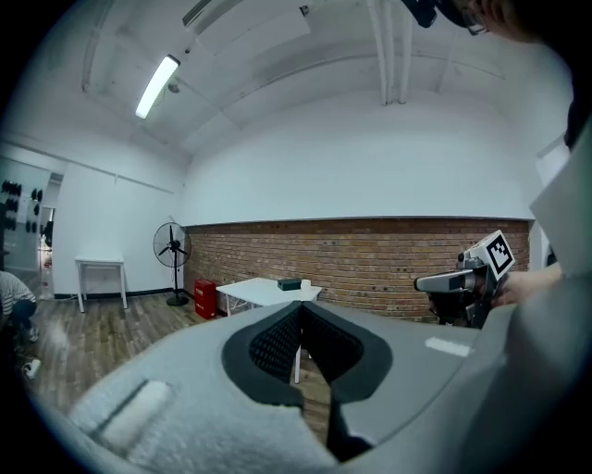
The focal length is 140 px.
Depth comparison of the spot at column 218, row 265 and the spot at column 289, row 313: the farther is the spot at column 218, row 265.
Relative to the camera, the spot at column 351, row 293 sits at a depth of 4 ft.
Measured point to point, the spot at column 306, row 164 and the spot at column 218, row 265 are 6 ft apart.
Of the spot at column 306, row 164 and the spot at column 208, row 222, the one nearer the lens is the spot at column 306, row 164.
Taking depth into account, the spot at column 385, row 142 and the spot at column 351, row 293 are 5 ft apart.
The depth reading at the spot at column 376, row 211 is 4 ft.
